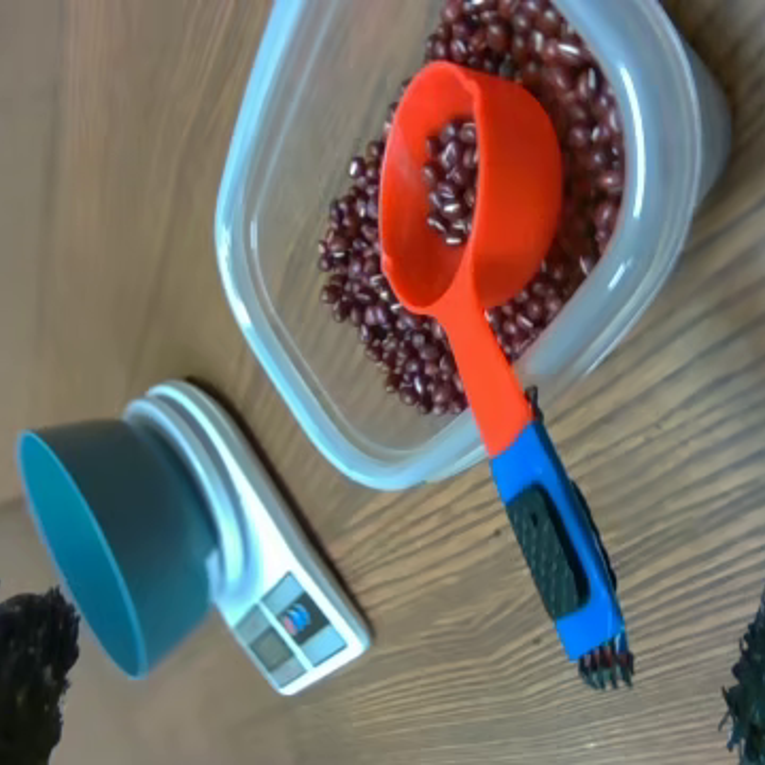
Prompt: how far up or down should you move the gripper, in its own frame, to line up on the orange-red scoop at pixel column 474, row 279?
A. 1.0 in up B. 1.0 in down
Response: A. 1.0 in up

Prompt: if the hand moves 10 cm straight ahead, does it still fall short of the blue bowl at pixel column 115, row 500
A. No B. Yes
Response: B. Yes

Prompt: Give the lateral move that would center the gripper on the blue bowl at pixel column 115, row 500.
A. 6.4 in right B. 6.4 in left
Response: B. 6.4 in left

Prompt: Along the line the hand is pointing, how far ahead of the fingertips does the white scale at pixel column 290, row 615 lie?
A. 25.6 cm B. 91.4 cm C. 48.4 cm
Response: A. 25.6 cm

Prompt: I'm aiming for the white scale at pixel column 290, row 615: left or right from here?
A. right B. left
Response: B. left

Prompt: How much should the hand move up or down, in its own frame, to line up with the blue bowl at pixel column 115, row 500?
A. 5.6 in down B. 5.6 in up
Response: A. 5.6 in down

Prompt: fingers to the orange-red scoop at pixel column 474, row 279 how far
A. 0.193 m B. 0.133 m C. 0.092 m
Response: C. 0.092 m

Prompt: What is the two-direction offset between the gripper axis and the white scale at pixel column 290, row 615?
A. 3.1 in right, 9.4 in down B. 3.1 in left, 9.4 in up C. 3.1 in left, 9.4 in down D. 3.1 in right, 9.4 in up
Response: C. 3.1 in left, 9.4 in down

